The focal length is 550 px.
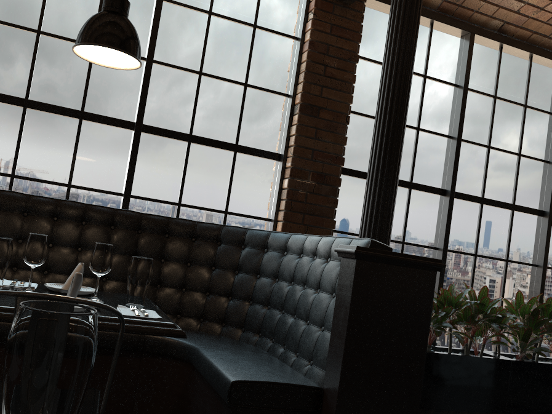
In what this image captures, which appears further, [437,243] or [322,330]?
[437,243]

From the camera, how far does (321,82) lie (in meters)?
4.56

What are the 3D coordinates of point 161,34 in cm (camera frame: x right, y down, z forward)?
(-90, -136, 430)

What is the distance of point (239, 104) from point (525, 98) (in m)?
3.04

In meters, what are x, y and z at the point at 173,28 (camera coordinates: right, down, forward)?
(-0.81, -1.42, 4.34)

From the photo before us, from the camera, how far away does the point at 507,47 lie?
5.51 m

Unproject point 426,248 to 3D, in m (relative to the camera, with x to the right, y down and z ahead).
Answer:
(1.41, 0.39, 5.15)

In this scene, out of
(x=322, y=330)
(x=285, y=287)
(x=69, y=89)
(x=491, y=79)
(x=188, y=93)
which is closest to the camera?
(x=322, y=330)

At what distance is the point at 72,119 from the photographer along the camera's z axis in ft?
13.3

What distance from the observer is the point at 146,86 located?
4.16 metres

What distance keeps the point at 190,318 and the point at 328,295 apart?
1174 millimetres

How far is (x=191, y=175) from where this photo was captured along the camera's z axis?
435 cm

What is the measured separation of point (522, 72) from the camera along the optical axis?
562 cm

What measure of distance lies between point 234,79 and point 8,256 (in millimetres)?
2732

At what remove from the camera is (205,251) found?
3660 millimetres

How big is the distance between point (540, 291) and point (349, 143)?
2529 millimetres

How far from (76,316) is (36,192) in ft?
11.9

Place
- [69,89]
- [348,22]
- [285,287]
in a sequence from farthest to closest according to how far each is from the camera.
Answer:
[348,22] → [69,89] → [285,287]

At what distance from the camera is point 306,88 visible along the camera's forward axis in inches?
178

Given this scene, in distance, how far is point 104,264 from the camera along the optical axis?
224 cm

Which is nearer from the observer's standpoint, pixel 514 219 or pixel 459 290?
pixel 459 290

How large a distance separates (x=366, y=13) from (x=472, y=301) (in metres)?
2.73
